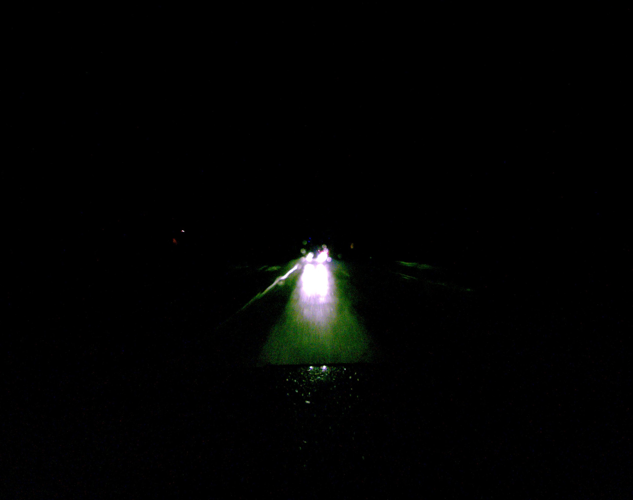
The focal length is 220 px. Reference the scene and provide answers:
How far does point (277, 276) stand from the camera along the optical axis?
45.1 ft

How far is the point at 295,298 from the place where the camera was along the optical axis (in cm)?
769

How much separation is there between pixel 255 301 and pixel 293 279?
6.24 m

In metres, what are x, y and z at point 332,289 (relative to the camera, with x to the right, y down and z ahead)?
(0.62, 1.56, 9.33)

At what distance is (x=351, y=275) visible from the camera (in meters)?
14.0

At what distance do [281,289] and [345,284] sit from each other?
9.86ft

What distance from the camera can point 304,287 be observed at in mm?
10034

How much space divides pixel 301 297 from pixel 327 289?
1970mm

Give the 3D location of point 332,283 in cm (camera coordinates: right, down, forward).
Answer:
(73, 153, 1088)

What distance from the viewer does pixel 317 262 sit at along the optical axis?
27990mm

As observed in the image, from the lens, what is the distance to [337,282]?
1117 cm

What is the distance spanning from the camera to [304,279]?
12.8m

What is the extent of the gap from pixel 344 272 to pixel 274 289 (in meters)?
7.52

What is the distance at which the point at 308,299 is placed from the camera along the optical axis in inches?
293

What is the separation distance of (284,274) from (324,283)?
14.8 ft

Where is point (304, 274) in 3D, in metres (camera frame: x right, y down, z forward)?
(-0.92, 1.54, 15.73)

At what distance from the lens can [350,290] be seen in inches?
356

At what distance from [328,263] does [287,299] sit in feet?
61.6
